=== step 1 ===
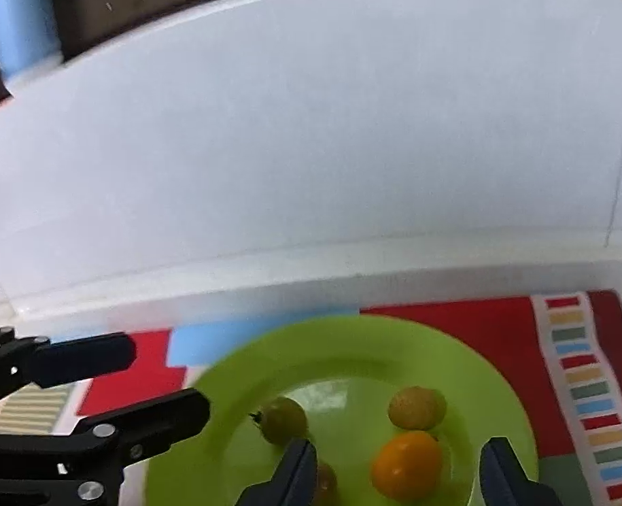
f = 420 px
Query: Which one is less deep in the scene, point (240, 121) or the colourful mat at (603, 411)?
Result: colourful mat at (603, 411)
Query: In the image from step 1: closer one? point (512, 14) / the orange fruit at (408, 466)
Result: orange fruit at (408, 466)
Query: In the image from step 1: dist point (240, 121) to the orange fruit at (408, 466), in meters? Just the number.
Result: 0.23
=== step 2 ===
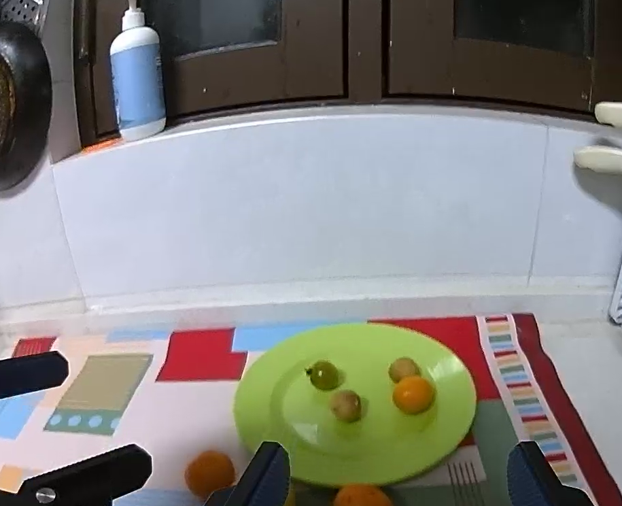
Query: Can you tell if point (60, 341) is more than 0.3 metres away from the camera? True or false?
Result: true
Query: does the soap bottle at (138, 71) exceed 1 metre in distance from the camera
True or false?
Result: false
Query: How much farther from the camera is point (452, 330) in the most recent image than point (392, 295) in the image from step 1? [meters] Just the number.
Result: 0.14
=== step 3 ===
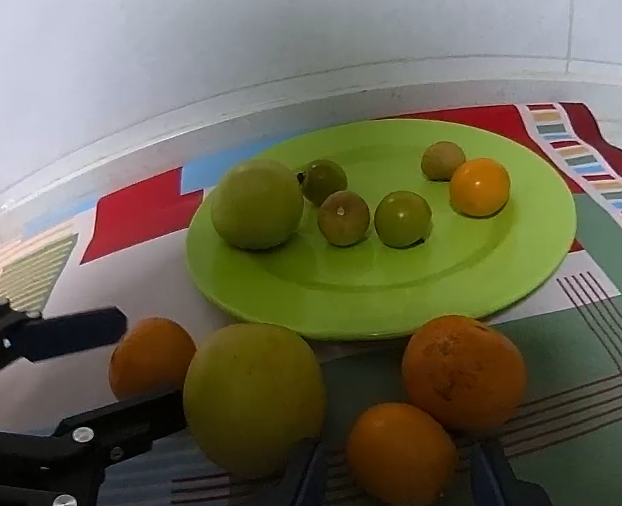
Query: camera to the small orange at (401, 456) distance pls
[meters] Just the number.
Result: 0.11
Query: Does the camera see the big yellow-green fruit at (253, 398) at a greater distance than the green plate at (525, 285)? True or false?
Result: false
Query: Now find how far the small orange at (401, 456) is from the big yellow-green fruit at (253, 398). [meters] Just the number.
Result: 0.05
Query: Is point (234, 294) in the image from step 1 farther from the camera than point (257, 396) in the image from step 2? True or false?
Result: false
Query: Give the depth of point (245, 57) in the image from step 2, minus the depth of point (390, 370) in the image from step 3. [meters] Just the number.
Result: 0.31
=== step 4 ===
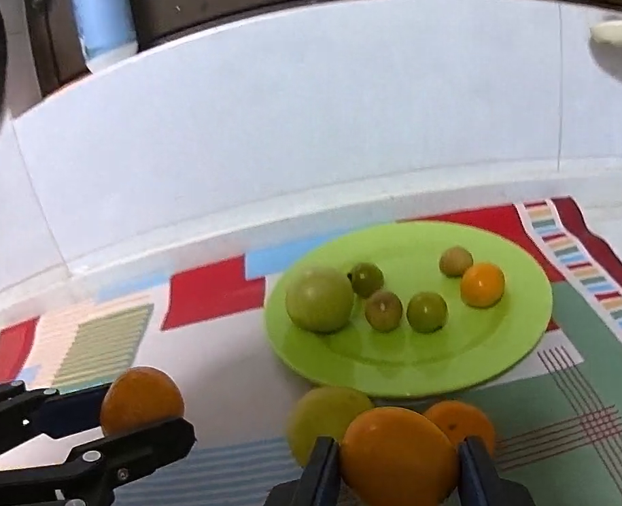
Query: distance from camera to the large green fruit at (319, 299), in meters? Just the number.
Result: 0.29
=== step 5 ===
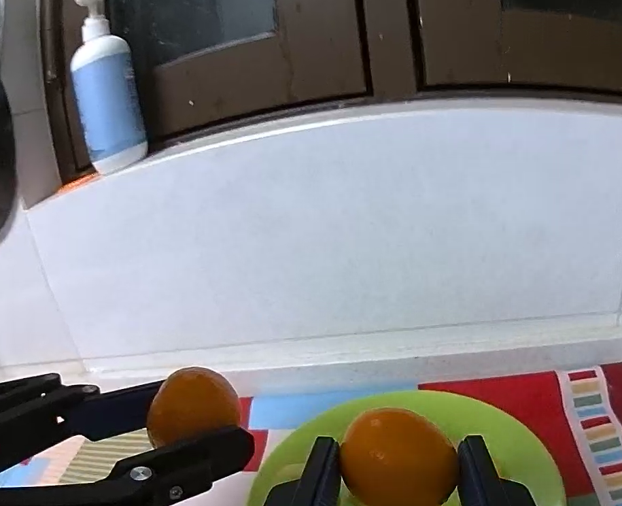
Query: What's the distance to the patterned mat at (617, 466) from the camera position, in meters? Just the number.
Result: 0.22
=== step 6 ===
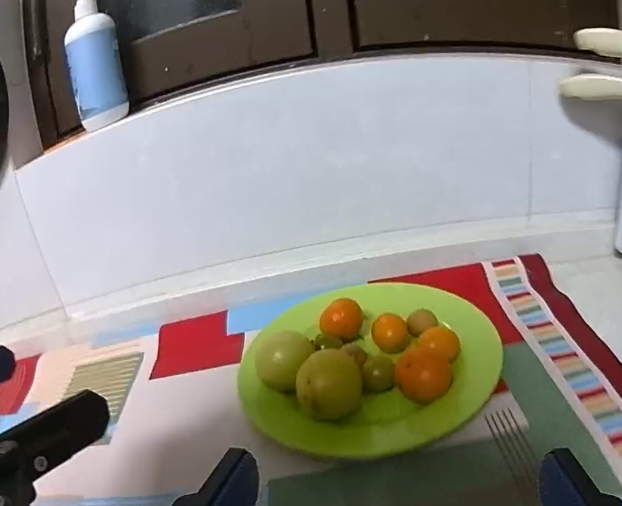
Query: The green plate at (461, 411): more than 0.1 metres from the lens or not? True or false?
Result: true
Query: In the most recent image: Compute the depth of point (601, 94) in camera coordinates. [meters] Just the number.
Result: 0.34
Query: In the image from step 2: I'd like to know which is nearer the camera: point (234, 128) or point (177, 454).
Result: point (177, 454)
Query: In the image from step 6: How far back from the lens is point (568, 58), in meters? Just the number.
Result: 0.41
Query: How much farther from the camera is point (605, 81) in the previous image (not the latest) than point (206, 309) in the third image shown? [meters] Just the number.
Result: 0.09
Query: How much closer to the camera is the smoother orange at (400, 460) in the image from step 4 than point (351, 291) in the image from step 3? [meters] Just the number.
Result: 0.09
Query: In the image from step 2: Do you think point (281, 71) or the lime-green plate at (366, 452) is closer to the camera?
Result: lime-green plate at (366, 452)
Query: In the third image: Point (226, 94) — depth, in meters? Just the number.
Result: 0.34
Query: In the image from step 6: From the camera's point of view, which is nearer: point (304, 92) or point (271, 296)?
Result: point (304, 92)
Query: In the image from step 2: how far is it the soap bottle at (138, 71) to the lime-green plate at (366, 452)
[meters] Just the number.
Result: 0.46
